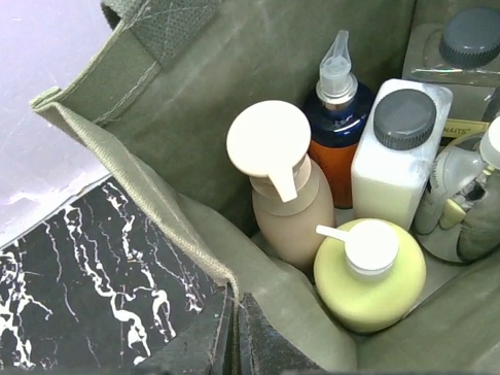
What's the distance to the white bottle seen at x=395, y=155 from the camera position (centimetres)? 24.6
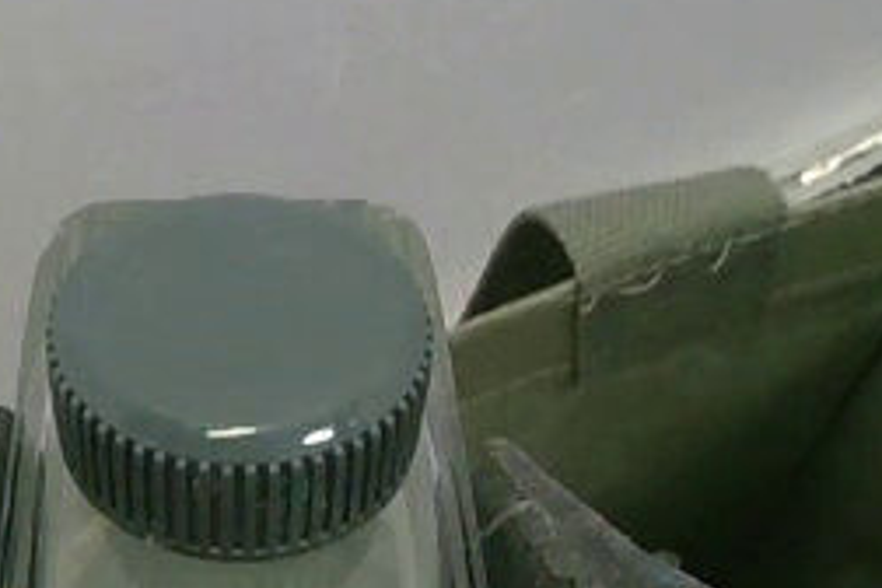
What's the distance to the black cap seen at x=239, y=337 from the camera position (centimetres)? 11.9
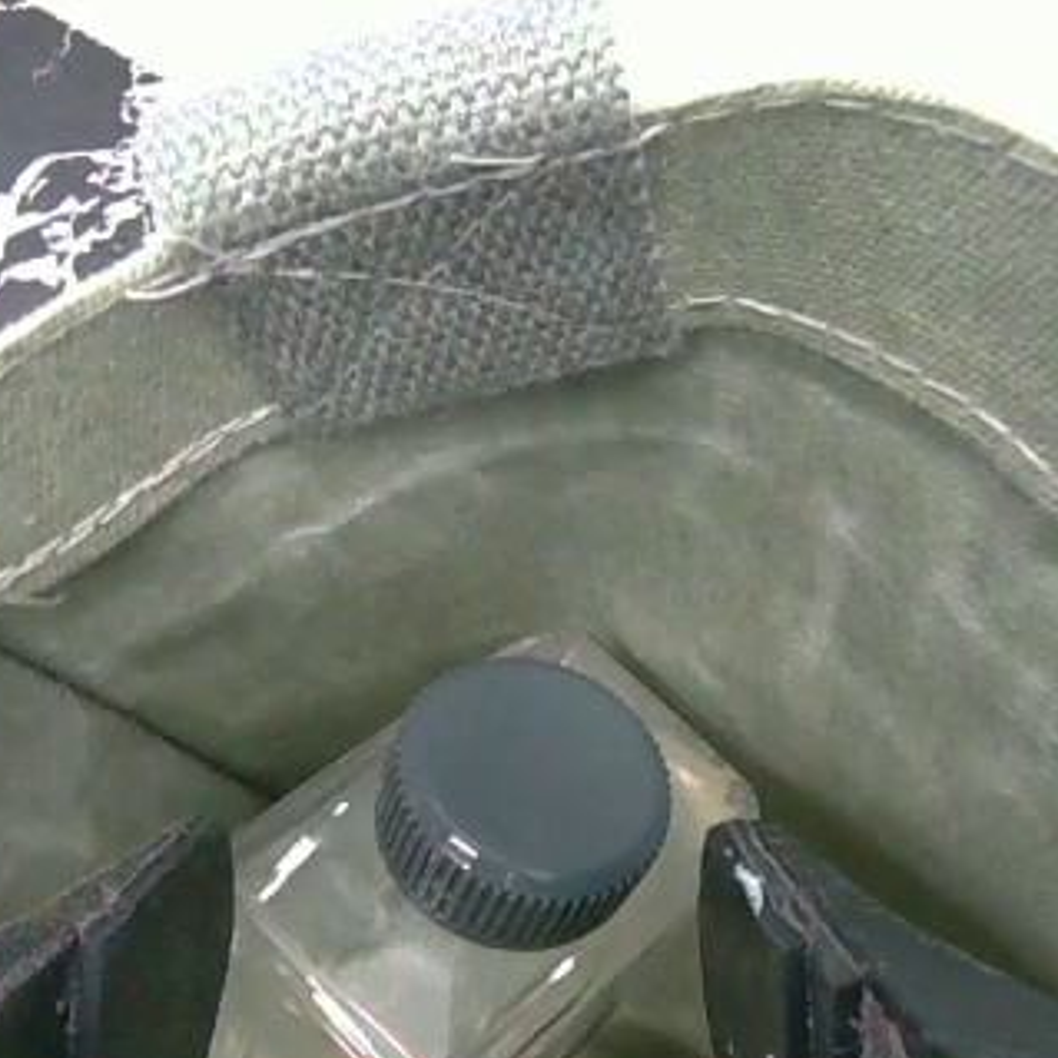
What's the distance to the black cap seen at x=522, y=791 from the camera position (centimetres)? 15.6
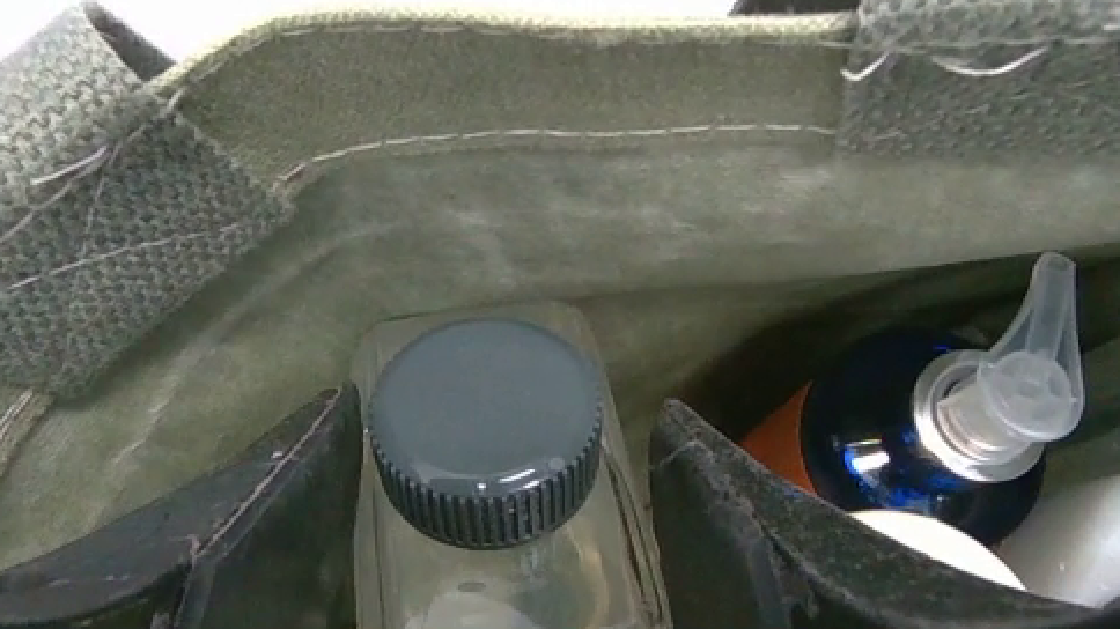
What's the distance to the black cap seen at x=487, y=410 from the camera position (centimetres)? 13.1
